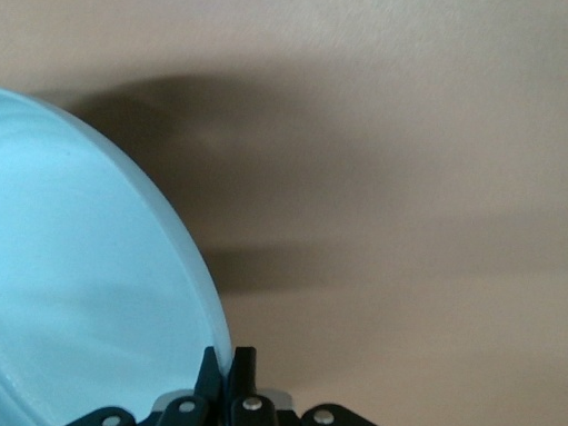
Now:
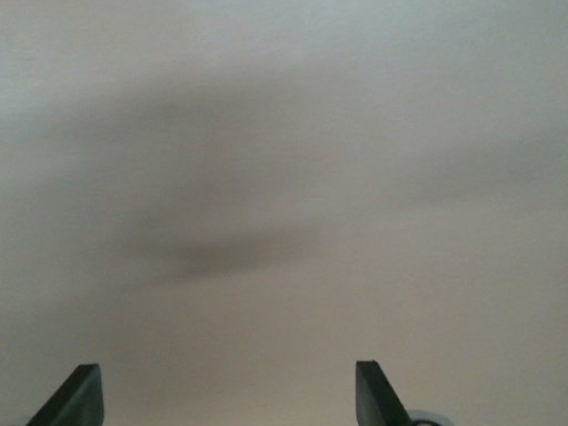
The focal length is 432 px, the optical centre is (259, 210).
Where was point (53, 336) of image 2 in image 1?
out of view
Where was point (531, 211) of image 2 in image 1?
[326, 343]
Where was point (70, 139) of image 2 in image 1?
out of view
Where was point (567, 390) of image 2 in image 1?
out of view
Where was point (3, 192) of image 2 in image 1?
out of view
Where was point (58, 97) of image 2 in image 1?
out of view
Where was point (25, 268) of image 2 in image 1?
out of view
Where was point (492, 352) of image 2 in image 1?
out of view
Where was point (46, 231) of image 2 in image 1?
out of view
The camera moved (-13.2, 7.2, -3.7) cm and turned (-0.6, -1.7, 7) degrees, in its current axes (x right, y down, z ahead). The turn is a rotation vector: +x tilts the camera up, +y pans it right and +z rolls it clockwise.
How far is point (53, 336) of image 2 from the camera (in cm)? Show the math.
In image 1: out of view, so can't triangulate
Depth by eye ≈ 35.5 cm
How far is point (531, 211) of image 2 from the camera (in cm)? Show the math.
In image 1: (326, 343)
Lens distortion: small
Without the rotation = (326, 343) rotated by (0.6, 1.7, -7) degrees = (354, 329)
Disparity in x = 354 - 531 = -177 px
Pixels from centre = 354 - 259 = 95 px
Depth = (focal length * move right - pixels from centre * move ahead) / disparity = (432 * (-13.2) - 95 * (-3.7)) / (-177) = (-5702.4 - (-351.5)) / (-177) = -5350.9 / (-177) = 30.2 cm
